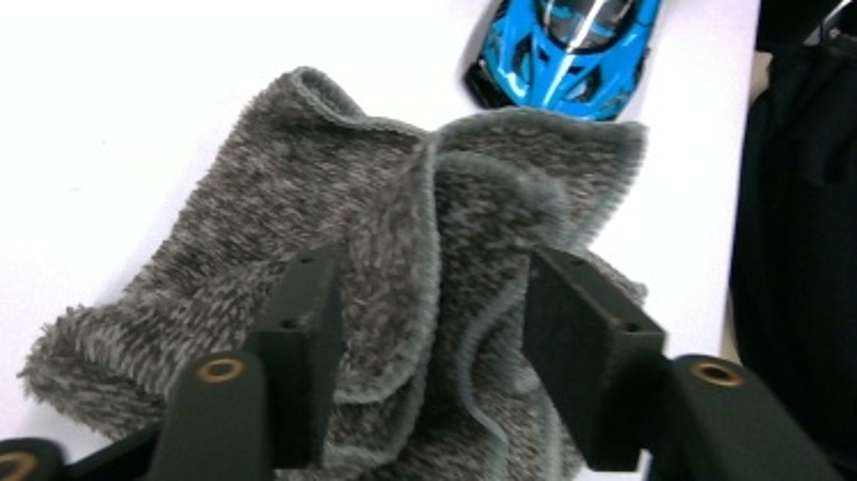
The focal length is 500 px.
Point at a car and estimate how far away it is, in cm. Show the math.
Pixel: (562, 51)
Edges: (485, 31), (647, 51)
Size in pixels = √((647 - 485)² + (51 - 31)²) = 163 px
Actual size ≈ 7.1 cm
Depth = focal length · actual size / size in pixels = 500 · 7.1 / 163 = 21.8 cm
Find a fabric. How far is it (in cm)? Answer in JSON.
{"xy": [805, 255], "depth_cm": 27.3}
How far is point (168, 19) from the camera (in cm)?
21.1
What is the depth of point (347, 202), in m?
0.178
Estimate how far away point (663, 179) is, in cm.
21.5
